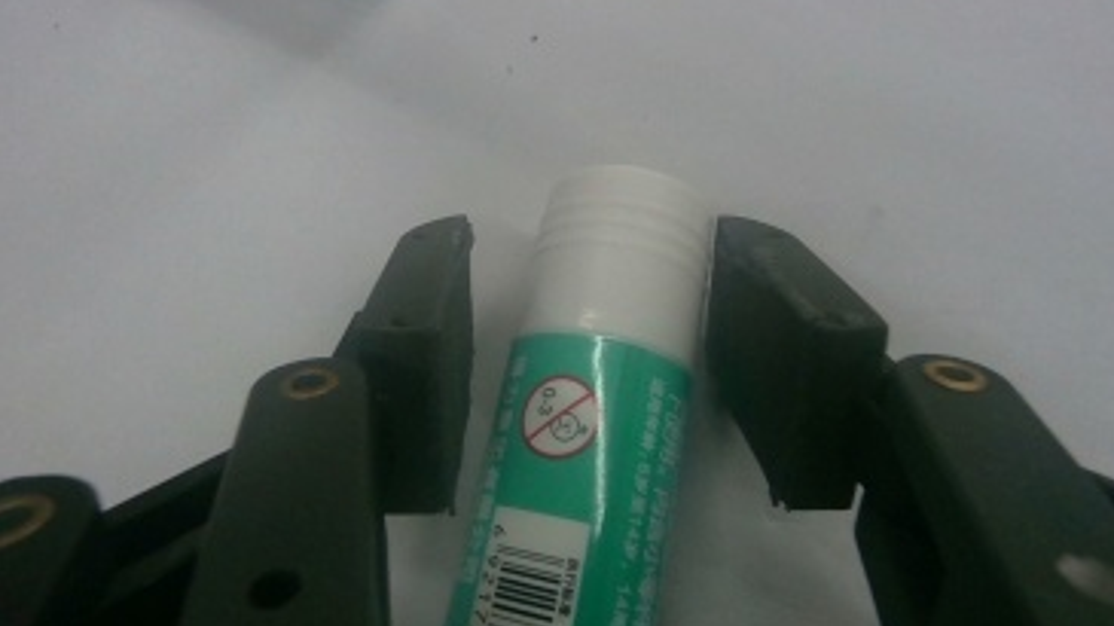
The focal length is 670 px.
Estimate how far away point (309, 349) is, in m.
0.107
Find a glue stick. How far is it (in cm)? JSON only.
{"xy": [557, 584], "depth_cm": 7.1}
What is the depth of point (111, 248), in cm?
11.4
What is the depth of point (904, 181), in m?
0.122
